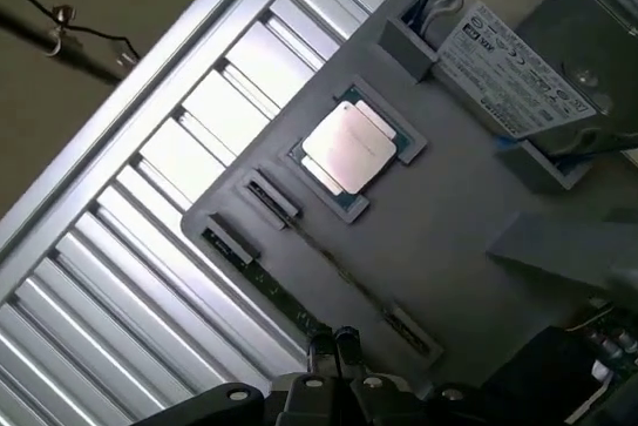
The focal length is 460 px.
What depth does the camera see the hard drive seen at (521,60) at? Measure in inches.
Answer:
7.0
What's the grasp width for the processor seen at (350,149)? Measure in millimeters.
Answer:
44
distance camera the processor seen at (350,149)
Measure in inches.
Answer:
10.0
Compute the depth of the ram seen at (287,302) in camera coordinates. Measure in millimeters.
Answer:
263
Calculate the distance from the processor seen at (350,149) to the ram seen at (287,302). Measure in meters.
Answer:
0.093
